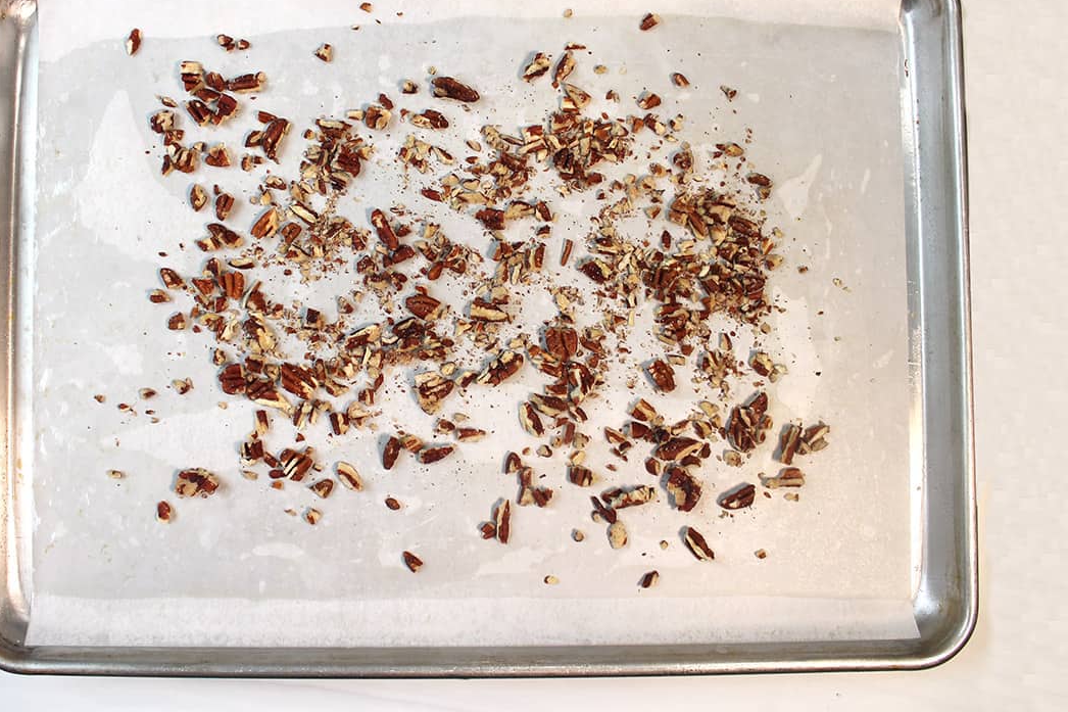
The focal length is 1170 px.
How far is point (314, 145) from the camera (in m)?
0.536
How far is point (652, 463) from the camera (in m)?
0.531
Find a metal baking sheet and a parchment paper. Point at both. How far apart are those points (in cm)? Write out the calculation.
Metal baking sheet: at (707, 652), depth: about 53.0 cm
Parchment paper: at (361, 544), depth: about 53.5 cm
Gap in the image plane: about 16.4 cm
Depth gap = 53.5 - 53.0 = 0.5 cm
Total distance = sqrt(gap in the image plane^2 + depth gap^2) = sqrt(16.4^2 + 0.5^2) = 16.4 cm
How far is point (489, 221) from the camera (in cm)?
53.1
